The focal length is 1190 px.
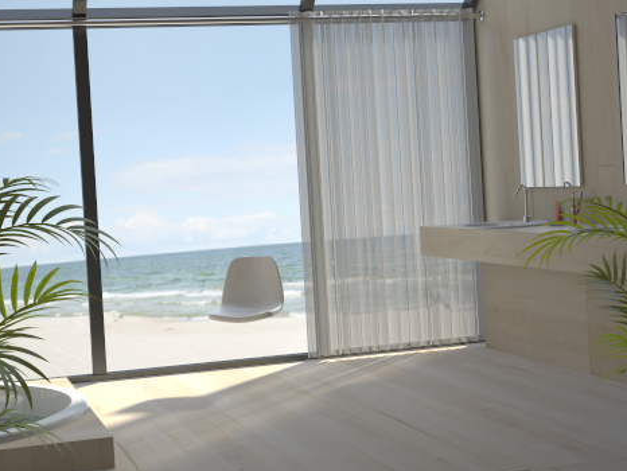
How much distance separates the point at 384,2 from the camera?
57.0 feet

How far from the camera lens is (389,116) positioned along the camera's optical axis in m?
7.30

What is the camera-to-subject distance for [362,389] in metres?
6.19

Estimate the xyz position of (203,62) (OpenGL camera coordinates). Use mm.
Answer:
(-1597, 2518, -17213)

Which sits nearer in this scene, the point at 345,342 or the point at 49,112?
the point at 345,342

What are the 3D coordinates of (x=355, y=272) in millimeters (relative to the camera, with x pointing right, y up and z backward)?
(254, -221, -7215)

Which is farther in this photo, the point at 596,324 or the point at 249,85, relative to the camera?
the point at 249,85

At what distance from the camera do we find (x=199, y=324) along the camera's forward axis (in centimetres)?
1737

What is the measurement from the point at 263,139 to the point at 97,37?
9.20 ft

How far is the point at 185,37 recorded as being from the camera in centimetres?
1717

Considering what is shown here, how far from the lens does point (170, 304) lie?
17.3 metres

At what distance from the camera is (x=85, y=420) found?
5077 mm

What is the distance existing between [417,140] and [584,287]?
155cm

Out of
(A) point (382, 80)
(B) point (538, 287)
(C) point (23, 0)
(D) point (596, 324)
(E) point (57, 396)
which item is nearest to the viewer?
(E) point (57, 396)

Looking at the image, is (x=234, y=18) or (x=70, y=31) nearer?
(x=234, y=18)

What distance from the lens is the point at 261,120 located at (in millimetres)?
17355

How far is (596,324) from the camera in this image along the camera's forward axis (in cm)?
619

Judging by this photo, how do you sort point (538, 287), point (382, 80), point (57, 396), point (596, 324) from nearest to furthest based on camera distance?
point (57, 396)
point (596, 324)
point (538, 287)
point (382, 80)

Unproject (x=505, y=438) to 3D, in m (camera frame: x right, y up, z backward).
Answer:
(0.78, -0.82, -4.93)

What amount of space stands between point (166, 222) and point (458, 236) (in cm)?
1088

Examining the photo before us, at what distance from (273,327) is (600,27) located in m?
11.8

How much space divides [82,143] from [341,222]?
161 centimetres

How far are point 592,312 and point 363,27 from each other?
2.26 metres
